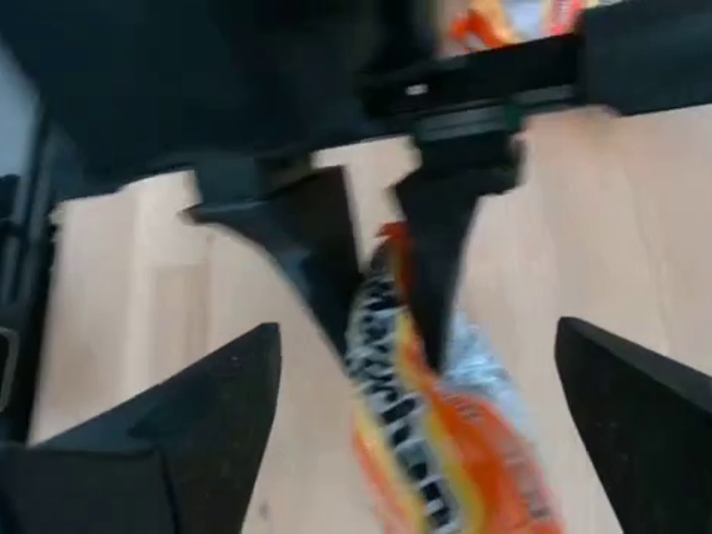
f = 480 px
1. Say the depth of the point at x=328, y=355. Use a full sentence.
Relative to the camera, the point at x=328, y=355 sits at a depth of 24.2 cm.
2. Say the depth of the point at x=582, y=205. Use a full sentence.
Relative to the camera, the point at x=582, y=205 sits at a depth of 25.6 cm.
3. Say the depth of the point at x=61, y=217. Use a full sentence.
Relative to the camera, the point at x=61, y=217 sits at a depth of 29.0 cm.
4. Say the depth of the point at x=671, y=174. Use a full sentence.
Relative to the camera, the point at x=671, y=174 sits at a depth of 25.6 cm.
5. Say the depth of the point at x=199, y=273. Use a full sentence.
Relative to the camera, the point at x=199, y=273 sits at a depth of 26.7 cm.
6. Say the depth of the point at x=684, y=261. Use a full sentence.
Relative to the camera, the point at x=684, y=261 sits at a depth of 24.0 cm.
